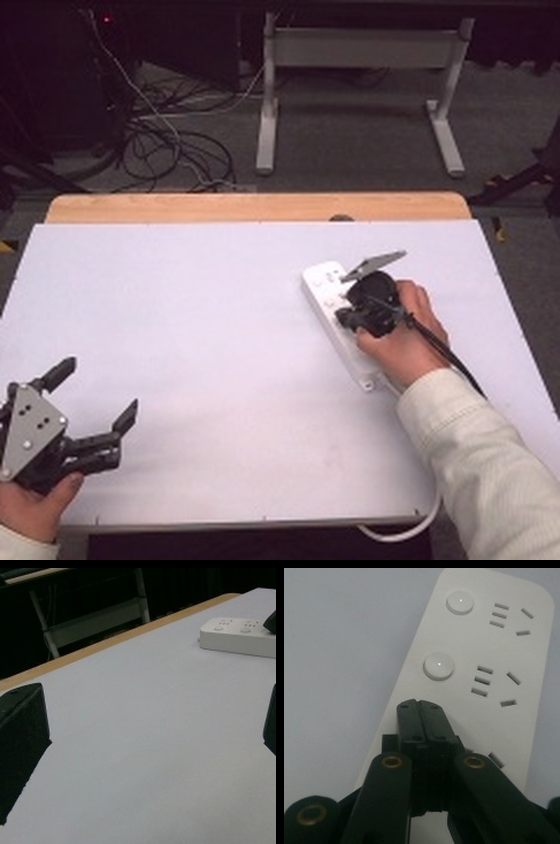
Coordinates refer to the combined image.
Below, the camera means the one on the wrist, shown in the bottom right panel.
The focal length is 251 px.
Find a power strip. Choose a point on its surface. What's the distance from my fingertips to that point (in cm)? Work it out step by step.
Where the fingertips would meet: pixel (409, 720), depth: about 11.2 cm
Power strip: pixel (513, 654), depth: about 12.8 cm
Ahead = object depth - fingertip depth = 12.8 - 11.2 = 1.6 cm
Right of the fingertips: about 5.5 cm
Down from the fingertips: about -3.3 cm
Distance = sqrt(ahead^2 + right^2 + down^2) = sqrt(1.6^2 + 5.5^2 + (-3.3)^2) = 6.6 cm
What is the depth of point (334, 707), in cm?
14.8
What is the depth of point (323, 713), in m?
0.15
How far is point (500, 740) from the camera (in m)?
0.11
